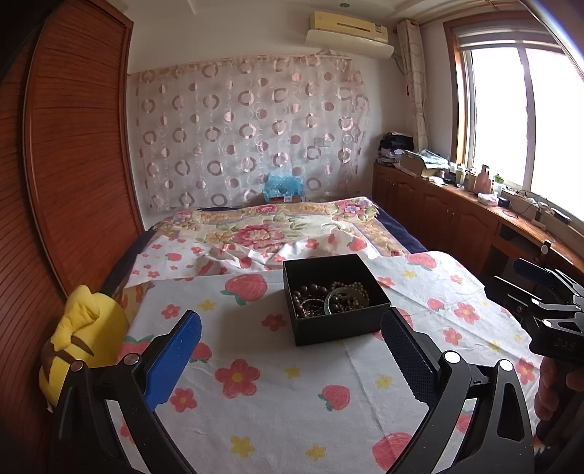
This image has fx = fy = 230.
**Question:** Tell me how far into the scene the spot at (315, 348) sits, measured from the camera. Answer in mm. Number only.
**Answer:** 276

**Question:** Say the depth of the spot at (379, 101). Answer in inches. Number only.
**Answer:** 72.3

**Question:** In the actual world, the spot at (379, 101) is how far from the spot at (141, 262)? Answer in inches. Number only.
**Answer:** 96.2

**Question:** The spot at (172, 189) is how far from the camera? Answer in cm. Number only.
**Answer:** 192.2

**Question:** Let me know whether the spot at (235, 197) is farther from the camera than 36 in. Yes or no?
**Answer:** Yes.

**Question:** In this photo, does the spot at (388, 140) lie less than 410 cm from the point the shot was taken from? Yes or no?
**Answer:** Yes.

